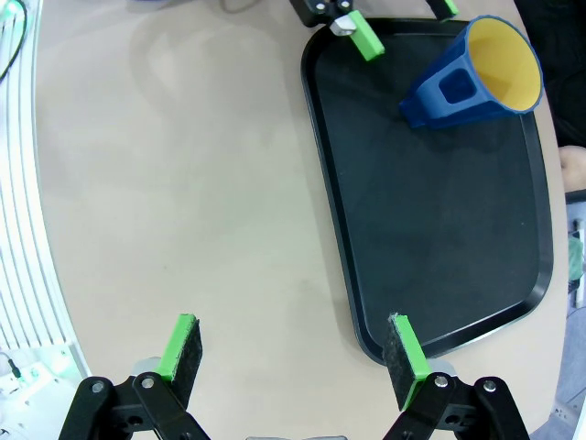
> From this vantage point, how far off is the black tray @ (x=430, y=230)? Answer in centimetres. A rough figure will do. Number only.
30
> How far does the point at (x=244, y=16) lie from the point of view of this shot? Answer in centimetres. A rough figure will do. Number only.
27
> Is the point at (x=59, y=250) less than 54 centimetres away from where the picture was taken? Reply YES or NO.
YES
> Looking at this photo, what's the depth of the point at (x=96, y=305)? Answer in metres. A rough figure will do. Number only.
0.28
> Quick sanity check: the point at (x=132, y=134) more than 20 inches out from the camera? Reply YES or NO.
NO
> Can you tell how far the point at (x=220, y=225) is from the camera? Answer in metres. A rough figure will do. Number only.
0.29
